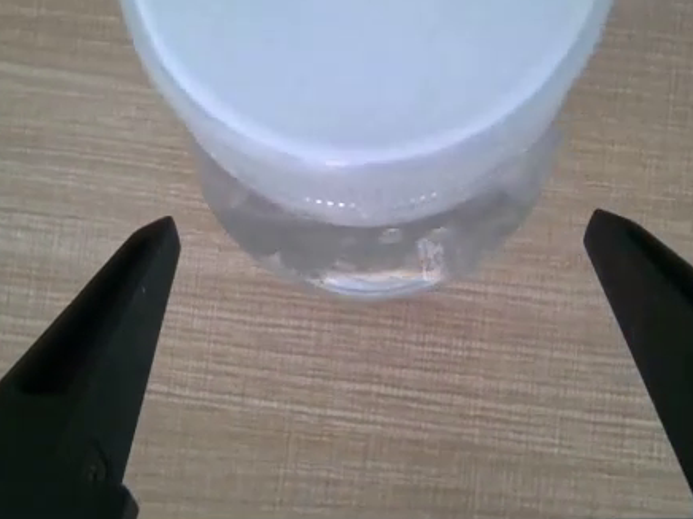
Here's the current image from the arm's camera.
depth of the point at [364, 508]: 0.229 meters.
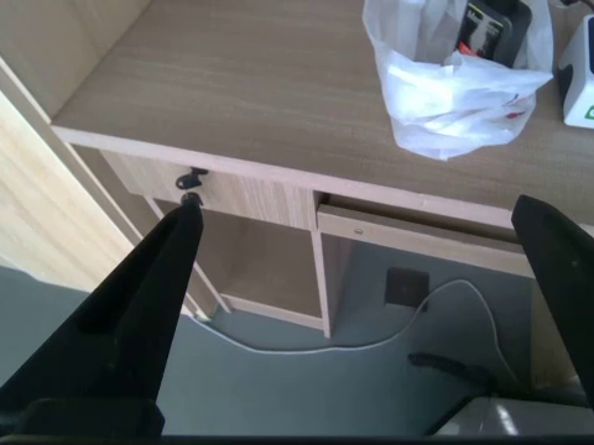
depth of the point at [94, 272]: 0.966 meters.
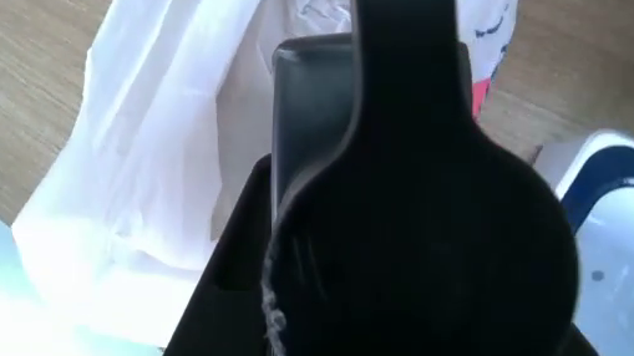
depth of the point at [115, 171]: 0.212 meters.
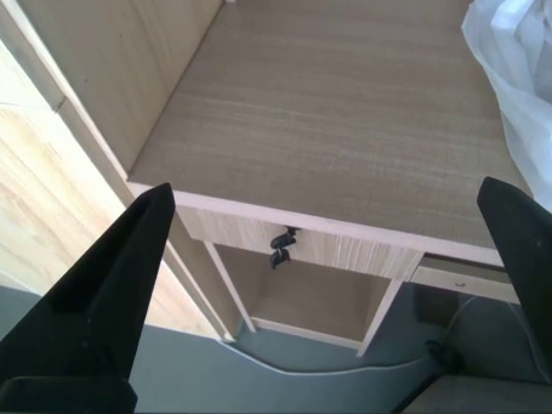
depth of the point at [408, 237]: 0.380 meters.
